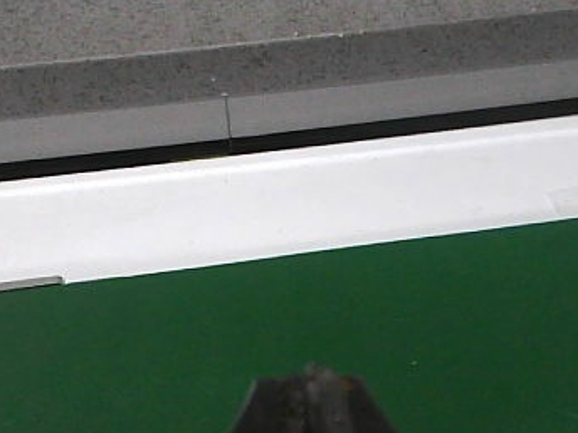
Which is further off, the spot at pixel (291, 336) or the spot at pixel (494, 212)?
A. the spot at pixel (494, 212)
B. the spot at pixel (291, 336)
A. the spot at pixel (494, 212)
Which is the more faraway one, the spot at pixel (462, 151) or the spot at pixel (427, 423)?
A. the spot at pixel (462, 151)
B. the spot at pixel (427, 423)
A. the spot at pixel (462, 151)
Distance of the spot at pixel (173, 158) from the lens?
A. 61cm
B. 129cm
A. 61cm
I want the depth gap: how far behind the spot at pixel (503, 307) is the spot at pixel (264, 98)?
A. 8cm
B. 17cm
C. 12cm
D. 6cm
B. 17cm
Please compute the straight-line distance between the spot at pixel (462, 151) and the spot at pixel (427, 423).
A. 28cm
B. 49cm
A. 28cm
